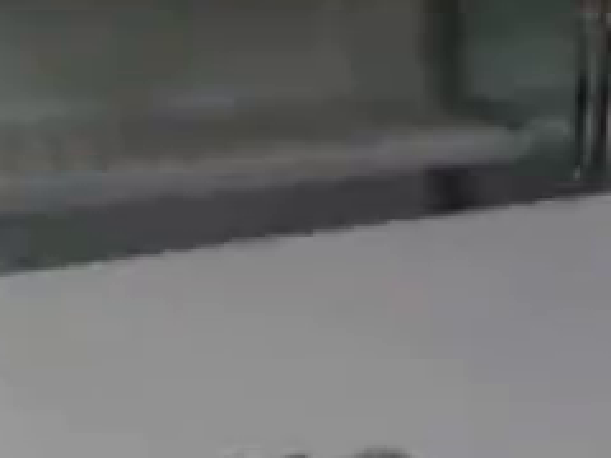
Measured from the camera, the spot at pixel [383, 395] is 43 centimeters away.
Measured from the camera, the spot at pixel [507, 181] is 147 centimeters away.
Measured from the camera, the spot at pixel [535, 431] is 38 centimeters away.
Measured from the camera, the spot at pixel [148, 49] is 151 centimeters away.
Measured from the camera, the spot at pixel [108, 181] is 116 centimeters away.
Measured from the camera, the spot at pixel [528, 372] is 44 centimeters away.
